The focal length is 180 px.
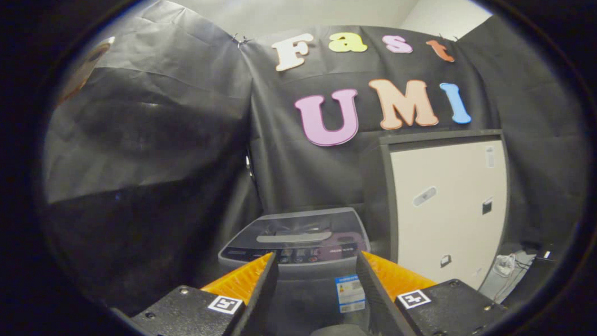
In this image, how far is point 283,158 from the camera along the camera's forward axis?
44.0 centimetres

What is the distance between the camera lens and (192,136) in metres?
0.322

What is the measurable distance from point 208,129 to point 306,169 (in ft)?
0.801

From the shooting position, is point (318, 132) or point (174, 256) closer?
point (174, 256)

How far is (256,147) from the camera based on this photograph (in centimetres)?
45.6

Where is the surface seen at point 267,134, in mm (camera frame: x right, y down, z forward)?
(-78, -95, 450)

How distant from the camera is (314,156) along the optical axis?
42.5 cm

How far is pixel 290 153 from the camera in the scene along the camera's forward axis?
1.436 feet

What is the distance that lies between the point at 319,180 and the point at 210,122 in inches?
11.17

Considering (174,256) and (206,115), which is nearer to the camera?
(174,256)

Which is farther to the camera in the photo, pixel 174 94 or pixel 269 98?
pixel 269 98

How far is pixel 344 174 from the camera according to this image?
402 mm

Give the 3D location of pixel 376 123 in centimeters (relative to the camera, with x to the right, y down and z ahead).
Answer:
(16.4, -11.3, 36.3)

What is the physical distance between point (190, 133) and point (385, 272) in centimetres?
38.7

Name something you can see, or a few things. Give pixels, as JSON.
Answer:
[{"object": "plug", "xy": [505, 263]}, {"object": "small grey top-loading washing machine", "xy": [313, 302]}, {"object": "tall white cabinet", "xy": [449, 206]}]

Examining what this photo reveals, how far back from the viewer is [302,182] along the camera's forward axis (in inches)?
16.84

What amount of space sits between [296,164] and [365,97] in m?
0.241

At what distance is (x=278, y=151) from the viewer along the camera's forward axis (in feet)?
1.455
